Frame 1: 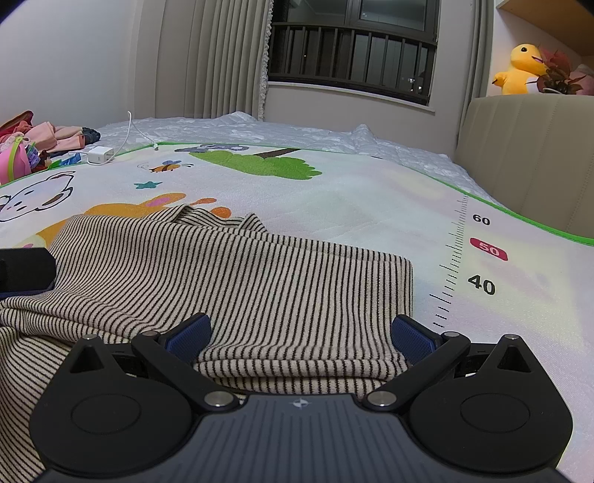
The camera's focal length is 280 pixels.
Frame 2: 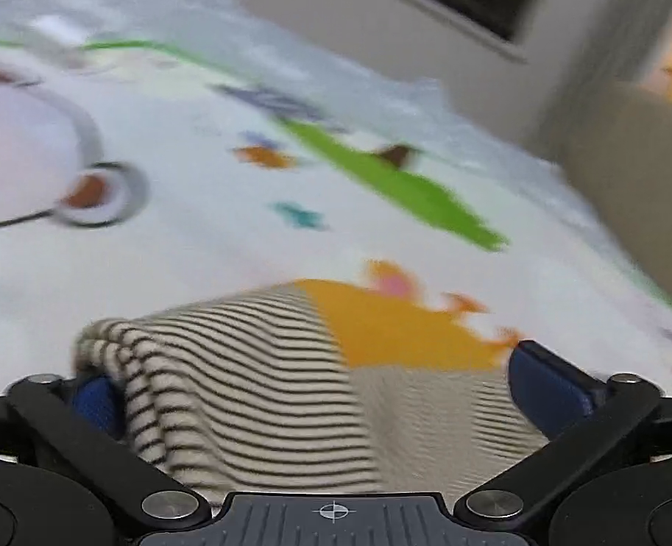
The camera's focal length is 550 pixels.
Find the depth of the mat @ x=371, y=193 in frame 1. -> 0.372 metres.
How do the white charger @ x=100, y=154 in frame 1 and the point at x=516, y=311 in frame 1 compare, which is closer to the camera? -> The point at x=516, y=311 in frame 1.
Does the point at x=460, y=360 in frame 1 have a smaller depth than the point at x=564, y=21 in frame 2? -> Yes.
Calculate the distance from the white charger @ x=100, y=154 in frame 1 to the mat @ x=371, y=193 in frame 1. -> 0.573 metres.
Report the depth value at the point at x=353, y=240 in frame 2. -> 0.424 metres.
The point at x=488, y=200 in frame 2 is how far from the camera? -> 0.702 metres.
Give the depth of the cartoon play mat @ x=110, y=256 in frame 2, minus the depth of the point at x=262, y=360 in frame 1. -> 0.158 metres.
